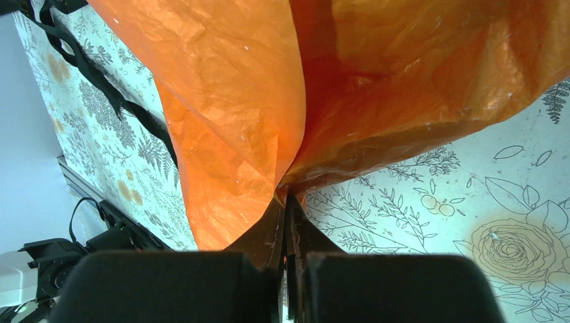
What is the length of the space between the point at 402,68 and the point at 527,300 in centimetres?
14.8

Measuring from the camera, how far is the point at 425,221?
181 millimetres

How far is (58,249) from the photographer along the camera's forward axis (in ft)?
1.414

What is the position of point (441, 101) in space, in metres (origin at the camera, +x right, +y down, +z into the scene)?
(0.074, -0.030, 0.138)

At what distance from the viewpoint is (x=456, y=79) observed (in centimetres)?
13.4

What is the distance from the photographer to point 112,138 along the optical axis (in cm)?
42.3

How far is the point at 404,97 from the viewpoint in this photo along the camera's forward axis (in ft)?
0.476

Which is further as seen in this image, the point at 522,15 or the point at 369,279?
the point at 522,15

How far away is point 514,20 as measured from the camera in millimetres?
118

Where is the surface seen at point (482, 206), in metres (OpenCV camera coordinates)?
(0.106, 0.023, 0.158)

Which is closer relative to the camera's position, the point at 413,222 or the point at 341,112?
the point at 341,112

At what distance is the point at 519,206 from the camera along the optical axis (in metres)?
0.147

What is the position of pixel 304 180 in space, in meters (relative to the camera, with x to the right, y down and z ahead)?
(0.008, 0.007, 0.139)

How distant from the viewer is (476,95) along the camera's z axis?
13.0 cm

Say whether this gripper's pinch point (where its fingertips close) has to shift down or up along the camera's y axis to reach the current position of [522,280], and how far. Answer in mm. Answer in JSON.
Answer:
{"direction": "down", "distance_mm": 46}

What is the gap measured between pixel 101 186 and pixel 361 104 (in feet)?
1.800

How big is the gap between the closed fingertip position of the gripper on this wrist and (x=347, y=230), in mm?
92

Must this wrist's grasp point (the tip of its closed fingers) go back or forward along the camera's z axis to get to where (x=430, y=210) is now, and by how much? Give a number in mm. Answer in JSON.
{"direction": "forward", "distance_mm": 27}

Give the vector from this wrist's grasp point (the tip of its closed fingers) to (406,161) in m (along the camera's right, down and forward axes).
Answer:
(0.072, -0.021, 0.024)

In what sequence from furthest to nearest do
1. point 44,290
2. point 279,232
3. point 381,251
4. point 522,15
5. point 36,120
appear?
1. point 36,120
2. point 44,290
3. point 381,251
4. point 522,15
5. point 279,232

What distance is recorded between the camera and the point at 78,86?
1.392 feet

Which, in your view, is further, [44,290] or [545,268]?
[44,290]

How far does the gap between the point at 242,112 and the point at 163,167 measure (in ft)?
0.847

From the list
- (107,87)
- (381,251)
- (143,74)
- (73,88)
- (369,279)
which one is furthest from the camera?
(73,88)

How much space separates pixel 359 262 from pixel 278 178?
0.340 feet

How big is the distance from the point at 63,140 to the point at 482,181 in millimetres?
694

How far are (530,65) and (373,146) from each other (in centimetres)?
7.0
